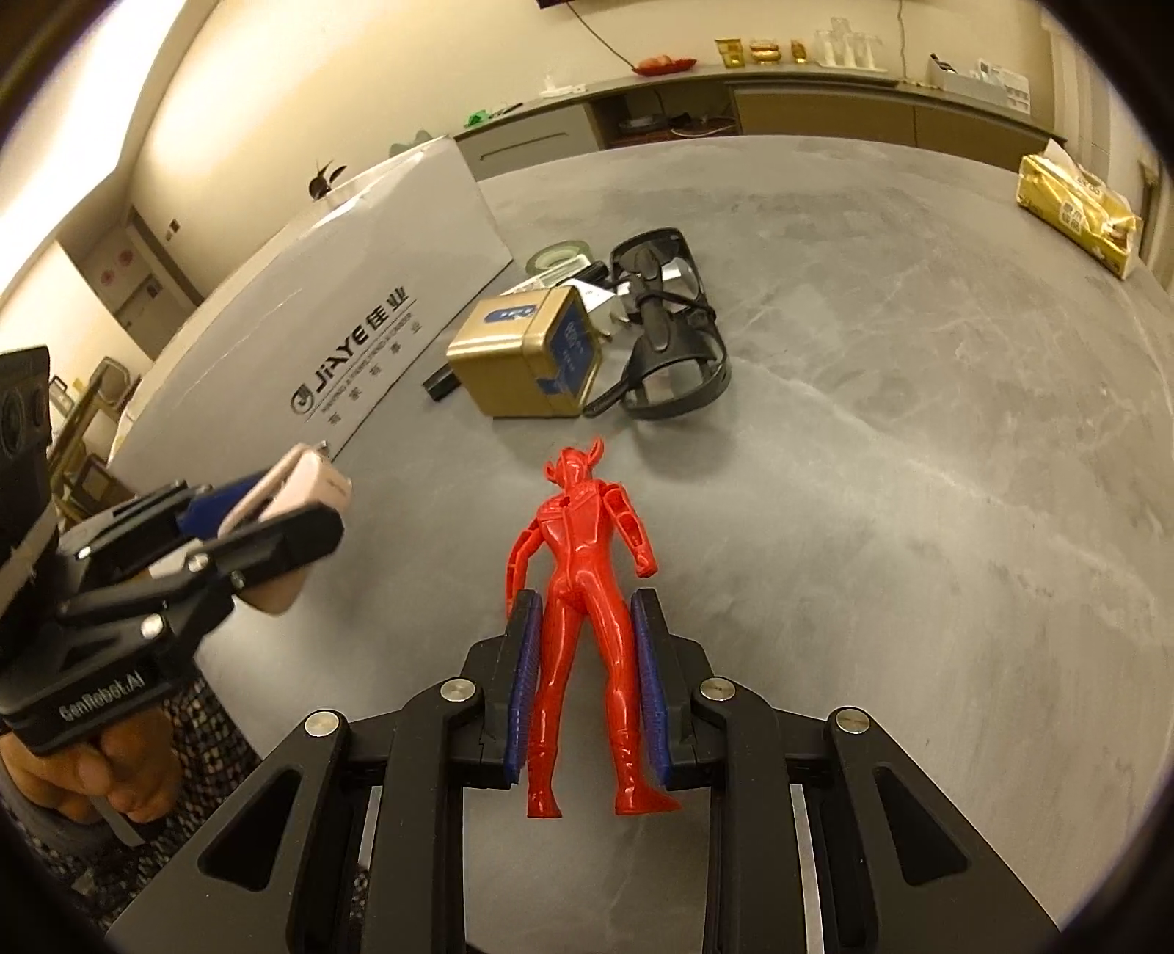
1. For the tape roll @ (552,253) to reach the location of the box @ (523,356), what distances along the camera's left/right, up/down and forward/back are needed?
A) 2 millimetres left, 118 millimetres up, 123 millimetres back
B) 2 millimetres left, 118 millimetres down, 123 millimetres back
B)
2. Fingers open to 100 millimetres. Is the box @ (523,356) narrow enough for them?
A) Yes
B) No
A)
